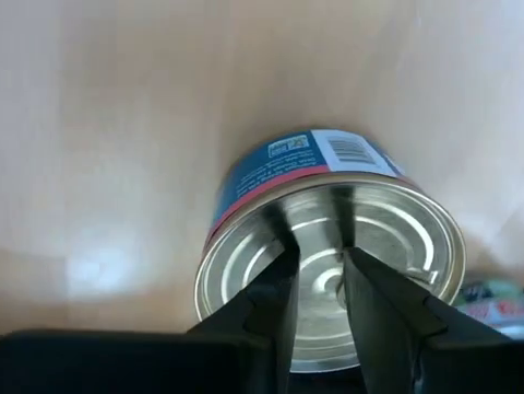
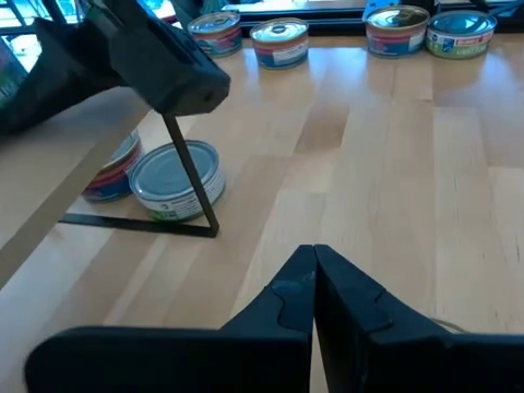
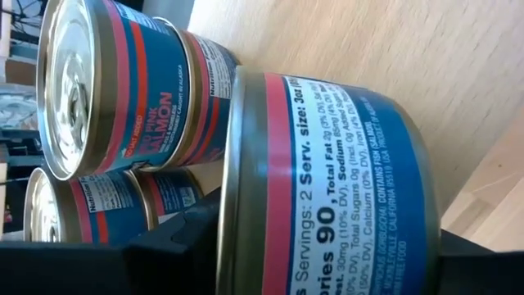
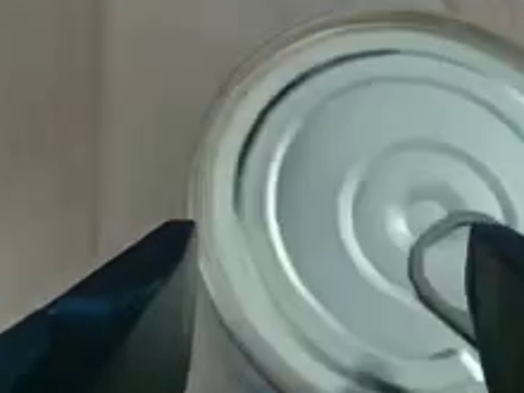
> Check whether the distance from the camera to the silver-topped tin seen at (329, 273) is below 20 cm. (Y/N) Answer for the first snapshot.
Y
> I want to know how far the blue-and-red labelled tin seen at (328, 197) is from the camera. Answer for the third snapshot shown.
Its depth is about 5.5 cm.
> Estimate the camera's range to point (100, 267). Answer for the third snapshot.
Around 3.4 cm.
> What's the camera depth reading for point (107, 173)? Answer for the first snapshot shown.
Roughly 12.7 cm from the viewpoint.
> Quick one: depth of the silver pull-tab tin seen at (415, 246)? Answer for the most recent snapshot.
The silver pull-tab tin seen at (415, 246) sits about 13.9 cm away.
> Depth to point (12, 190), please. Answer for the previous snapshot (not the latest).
229.6 cm or so.
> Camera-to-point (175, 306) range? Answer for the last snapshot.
It's 9.1 cm away.
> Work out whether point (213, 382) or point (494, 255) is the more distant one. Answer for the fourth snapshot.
Point (213, 382), it's more distant.
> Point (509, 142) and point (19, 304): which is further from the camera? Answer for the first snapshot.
Point (19, 304) is farther.
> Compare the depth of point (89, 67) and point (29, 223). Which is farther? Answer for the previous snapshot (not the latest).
Point (29, 223) sits farther back.
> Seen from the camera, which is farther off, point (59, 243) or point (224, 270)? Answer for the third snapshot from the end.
That's point (59, 243).
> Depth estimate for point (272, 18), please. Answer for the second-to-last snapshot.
Around 14.6 cm.
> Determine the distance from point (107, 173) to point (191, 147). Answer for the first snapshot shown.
Close to 3.2 cm.
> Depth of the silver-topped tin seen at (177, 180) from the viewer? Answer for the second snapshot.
Somewhere near 32.4 cm.
